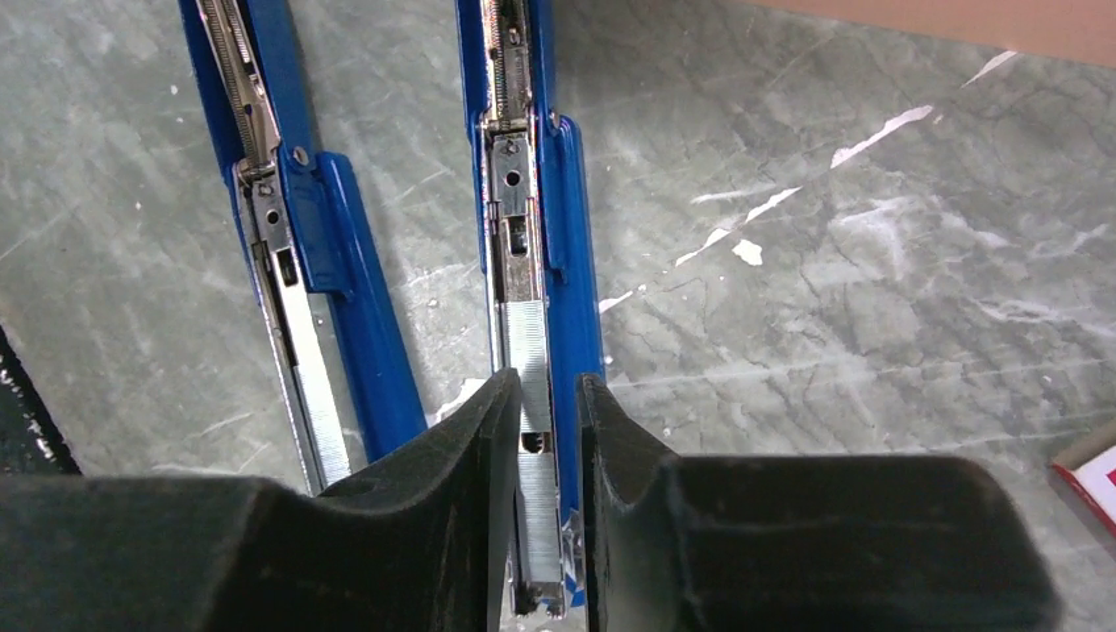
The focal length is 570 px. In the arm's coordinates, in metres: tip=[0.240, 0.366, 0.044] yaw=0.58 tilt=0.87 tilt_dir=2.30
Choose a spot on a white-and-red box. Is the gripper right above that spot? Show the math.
White-and-red box: pixel (1082, 464)
Spot straight below the gripper: (551, 382)
Error right in the picture ≈ 0.140 m
Error up in the picture ≈ -0.022 m
Picture right, in the arm's axes = (cos(yaw), sin(yaw)) = (cos(0.58), sin(0.58)) = (0.836, 0.548)
Picture up, in the arm's axes = (-sin(yaw), cos(yaw)) = (-0.548, 0.836)
Move = error right × picture right + error up × picture up = 0.140 × (0.836, 0.548) + (-0.022) × (-0.548, 0.836) = (0.129, 0.058) m
Goal = tip + move = (0.240, 0.366) + (0.129, 0.058) = (0.369, 0.424) m
Length of the move = √(0.129² + 0.058²) = 0.141 m
Lined up (within 0.02 m)? 0.141 ≥ 0.02, so no
